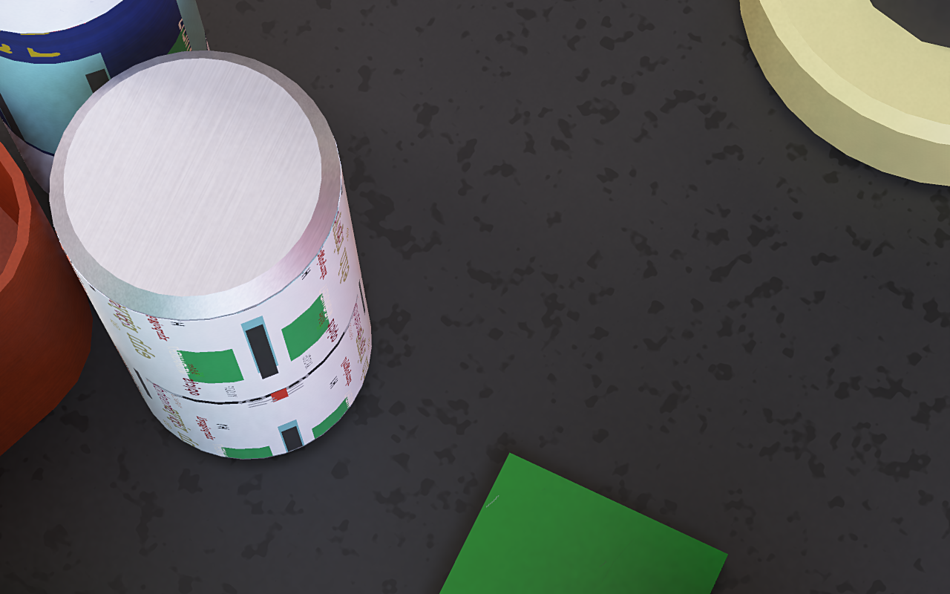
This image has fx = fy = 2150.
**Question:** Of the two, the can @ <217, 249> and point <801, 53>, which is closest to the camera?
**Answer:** can @ <217, 249>

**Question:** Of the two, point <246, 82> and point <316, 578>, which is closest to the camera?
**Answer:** point <246, 82>

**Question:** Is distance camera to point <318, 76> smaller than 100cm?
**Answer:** Yes.

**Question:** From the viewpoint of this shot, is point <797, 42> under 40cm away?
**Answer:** No.

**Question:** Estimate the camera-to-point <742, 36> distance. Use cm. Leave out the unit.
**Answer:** 62.7

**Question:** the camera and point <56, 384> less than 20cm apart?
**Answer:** No.

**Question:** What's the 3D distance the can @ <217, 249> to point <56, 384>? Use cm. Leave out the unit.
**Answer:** 12.5

